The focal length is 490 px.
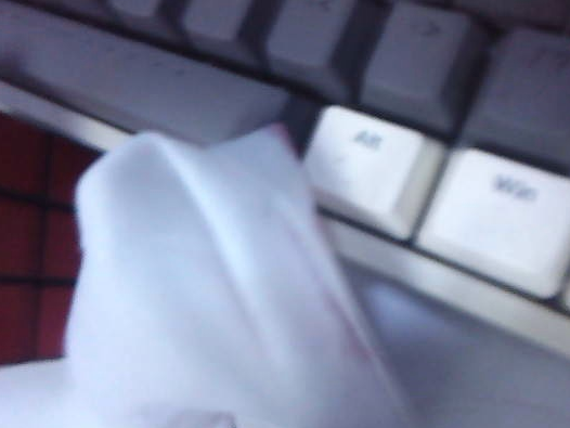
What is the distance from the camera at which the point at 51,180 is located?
14.2cm

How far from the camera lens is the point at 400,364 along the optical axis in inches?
4.23

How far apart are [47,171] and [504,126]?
12.0 centimetres

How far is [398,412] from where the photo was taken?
0.105 m

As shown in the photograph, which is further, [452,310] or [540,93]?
[452,310]

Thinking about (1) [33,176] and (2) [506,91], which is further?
(1) [33,176]

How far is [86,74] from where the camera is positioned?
0.383 ft

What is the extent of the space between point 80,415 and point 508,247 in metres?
0.117

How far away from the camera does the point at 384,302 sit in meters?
0.110

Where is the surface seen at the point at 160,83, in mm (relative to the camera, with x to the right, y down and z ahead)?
(-27, -28, 109)

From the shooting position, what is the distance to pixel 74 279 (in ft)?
0.465

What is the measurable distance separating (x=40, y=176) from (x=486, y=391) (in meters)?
0.125

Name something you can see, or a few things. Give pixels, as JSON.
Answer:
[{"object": "keyboard", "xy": [479, 128]}]

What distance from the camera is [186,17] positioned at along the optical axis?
0.103 meters

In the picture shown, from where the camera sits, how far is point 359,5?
3.46 inches

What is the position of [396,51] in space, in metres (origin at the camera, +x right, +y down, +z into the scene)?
(0.019, -0.028, 0.084)

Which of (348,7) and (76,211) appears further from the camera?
(76,211)

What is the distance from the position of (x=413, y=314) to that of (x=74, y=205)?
0.332 feet
